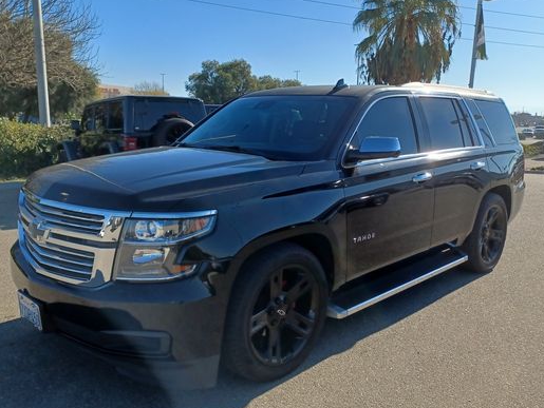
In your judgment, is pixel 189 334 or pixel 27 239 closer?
pixel 189 334

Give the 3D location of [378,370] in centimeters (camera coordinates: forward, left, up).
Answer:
(327, -72, -113)

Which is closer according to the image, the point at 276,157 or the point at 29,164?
the point at 276,157

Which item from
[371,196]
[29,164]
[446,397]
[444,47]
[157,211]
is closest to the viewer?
[157,211]

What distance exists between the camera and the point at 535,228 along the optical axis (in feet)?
25.1

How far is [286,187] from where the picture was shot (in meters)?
3.03

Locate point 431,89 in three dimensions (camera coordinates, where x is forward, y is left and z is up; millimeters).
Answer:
(4686, -1557, 1125)

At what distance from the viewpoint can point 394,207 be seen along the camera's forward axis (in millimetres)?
3821

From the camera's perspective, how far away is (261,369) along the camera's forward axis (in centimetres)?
297

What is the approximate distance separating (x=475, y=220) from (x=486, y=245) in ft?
1.56

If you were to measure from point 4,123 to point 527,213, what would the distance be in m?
11.5

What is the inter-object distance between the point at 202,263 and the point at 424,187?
235 cm

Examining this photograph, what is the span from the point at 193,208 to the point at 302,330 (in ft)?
4.09

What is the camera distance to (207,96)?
170ft

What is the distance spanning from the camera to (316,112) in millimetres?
3887

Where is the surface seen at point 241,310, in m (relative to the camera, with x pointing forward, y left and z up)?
(2.75, 0.17, -0.61)

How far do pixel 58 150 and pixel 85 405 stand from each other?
32.2ft

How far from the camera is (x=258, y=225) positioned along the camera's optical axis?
277 centimetres

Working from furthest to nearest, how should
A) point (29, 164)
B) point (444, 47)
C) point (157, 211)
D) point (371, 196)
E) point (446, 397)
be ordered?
1. point (444, 47)
2. point (29, 164)
3. point (371, 196)
4. point (446, 397)
5. point (157, 211)

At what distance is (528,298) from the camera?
462 cm

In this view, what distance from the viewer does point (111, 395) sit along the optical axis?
290cm

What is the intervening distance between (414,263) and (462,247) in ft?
3.05

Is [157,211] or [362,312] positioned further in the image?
[362,312]
